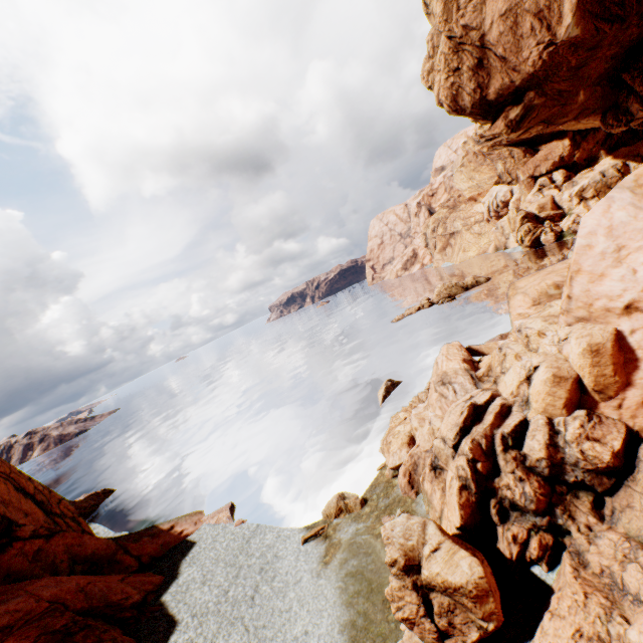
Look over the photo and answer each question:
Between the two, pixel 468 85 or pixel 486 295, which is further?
pixel 486 295

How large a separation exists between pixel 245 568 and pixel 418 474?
32.1ft

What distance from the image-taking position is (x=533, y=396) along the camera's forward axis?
1145cm

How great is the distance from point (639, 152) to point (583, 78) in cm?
3610

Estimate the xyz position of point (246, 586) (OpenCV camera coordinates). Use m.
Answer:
(-3.41, 12.06, 14.65)

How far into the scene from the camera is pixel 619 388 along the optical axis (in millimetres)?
10055

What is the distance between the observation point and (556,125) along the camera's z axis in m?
36.3

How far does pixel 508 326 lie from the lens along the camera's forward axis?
31656 millimetres

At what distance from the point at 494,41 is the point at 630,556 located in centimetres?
3987

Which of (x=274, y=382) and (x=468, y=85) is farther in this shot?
(x=274, y=382)

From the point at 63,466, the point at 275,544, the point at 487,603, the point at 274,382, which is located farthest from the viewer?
the point at 63,466

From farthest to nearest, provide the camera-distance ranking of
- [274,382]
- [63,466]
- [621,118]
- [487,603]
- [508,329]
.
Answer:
[63,466] → [274,382] → [621,118] → [508,329] → [487,603]

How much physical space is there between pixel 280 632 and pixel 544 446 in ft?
37.9

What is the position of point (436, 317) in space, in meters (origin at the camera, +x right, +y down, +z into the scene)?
(16.54, -0.51, 46.22)

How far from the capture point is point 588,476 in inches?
400

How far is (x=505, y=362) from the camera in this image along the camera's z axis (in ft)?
44.4

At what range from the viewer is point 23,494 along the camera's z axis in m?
22.3

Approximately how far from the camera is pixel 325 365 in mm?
50000

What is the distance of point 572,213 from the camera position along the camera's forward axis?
56.5m

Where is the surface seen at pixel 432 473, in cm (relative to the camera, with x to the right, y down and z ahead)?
(478, 656, 1385)

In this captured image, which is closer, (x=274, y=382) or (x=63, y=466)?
(x=274, y=382)

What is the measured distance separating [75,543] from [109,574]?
297 cm

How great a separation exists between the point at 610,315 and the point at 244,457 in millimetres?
29886
